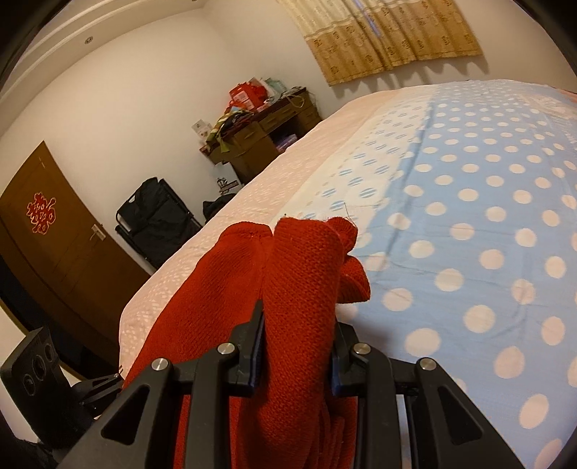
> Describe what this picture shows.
A black gripper holds a bunched-up red cloth in front of a bed with a light blue and white polka-dot cover, in a tilted view of a bedroom with white walls.
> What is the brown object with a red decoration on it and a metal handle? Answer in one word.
Door
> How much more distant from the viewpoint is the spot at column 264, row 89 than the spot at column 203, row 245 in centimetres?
150.0 centimetres
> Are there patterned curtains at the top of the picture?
Yes, yellowish patterned ones.
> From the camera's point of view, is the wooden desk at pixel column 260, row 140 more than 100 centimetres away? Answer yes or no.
yes
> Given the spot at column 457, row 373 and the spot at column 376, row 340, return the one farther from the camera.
the spot at column 376, row 340
